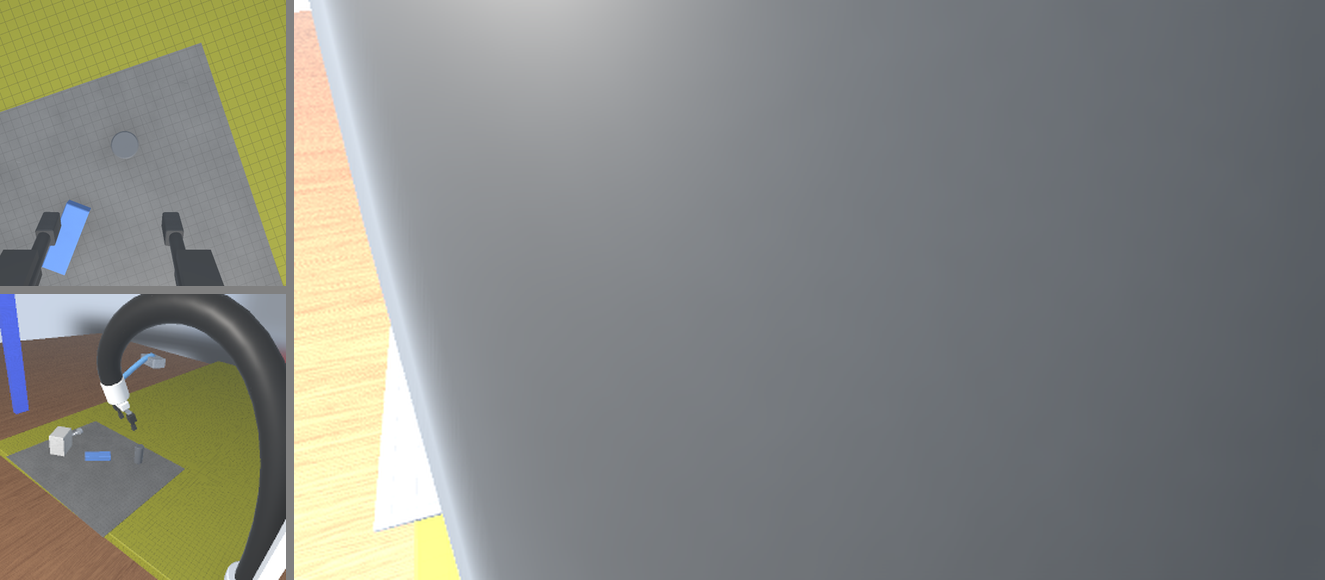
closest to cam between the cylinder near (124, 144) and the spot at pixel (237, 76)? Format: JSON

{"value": "cylinder near (124, 144)"}

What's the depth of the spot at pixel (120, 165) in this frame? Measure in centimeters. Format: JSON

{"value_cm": 31.7}

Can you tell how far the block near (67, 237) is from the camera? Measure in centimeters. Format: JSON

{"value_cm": 29.6}

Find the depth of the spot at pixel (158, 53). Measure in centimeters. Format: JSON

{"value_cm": 31.9}

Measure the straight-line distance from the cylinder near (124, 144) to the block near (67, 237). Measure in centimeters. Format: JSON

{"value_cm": 13.5}

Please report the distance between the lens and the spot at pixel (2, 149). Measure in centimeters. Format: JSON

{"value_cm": 30.5}

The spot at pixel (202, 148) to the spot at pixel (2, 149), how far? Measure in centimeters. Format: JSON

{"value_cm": 24.5}

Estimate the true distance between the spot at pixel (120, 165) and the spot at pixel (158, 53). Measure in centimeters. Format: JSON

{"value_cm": 14.5}

